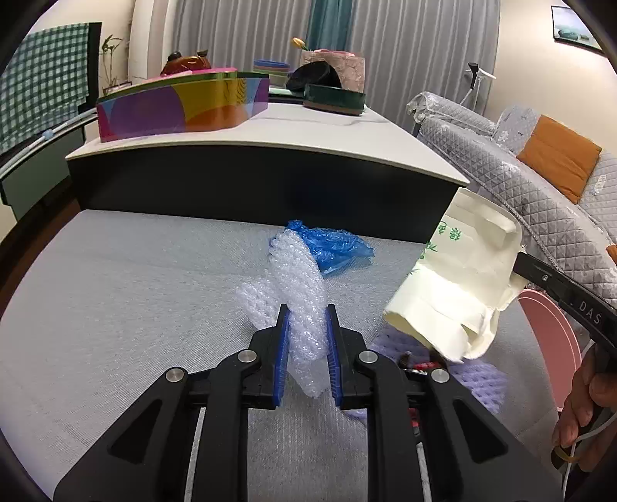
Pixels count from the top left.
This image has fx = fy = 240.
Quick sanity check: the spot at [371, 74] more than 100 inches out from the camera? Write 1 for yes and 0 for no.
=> 0
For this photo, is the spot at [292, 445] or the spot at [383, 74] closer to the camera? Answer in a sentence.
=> Of the spot at [383, 74] and the spot at [292, 445], the one nearer the lens is the spot at [292, 445].
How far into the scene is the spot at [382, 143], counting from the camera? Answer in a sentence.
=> In camera coordinates, the spot at [382, 143] has a depth of 11.0 inches.
